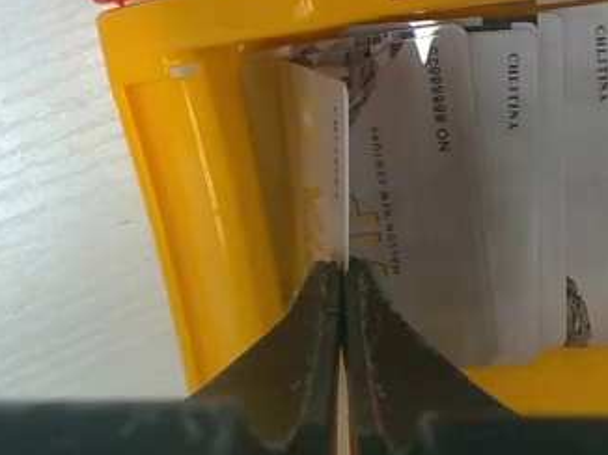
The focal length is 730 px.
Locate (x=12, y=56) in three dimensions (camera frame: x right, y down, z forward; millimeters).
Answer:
(-72, -42, 182)

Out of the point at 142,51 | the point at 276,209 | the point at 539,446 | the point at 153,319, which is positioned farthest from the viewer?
the point at 153,319

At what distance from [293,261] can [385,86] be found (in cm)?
4.7

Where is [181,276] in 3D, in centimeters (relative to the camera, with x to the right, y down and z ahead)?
(-2.6, 1.1, 16.1)

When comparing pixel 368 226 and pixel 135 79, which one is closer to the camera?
pixel 135 79

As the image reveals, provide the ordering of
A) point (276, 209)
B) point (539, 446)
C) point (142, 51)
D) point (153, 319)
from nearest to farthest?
point (539, 446) < point (142, 51) < point (276, 209) < point (153, 319)

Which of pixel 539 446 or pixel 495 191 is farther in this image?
pixel 495 191

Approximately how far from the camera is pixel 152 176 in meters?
0.155

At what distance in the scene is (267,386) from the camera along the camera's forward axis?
8.7 centimetres

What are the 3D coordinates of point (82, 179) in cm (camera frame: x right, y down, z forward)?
(-5.7, -1.2, 19.0)

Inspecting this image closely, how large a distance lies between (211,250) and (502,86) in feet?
0.255

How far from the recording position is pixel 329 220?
15.1 centimetres

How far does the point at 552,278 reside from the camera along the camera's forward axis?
0.601ft

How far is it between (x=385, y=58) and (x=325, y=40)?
0.049ft

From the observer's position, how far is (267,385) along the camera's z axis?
8.8 centimetres

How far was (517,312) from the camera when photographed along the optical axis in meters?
0.185

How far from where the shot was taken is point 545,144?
0.173 m

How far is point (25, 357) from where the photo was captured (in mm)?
201

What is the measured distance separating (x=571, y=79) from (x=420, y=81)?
37mm

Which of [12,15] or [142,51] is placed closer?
[142,51]

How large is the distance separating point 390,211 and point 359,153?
16 mm

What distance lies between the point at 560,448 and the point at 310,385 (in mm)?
57

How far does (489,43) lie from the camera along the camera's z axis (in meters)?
0.165
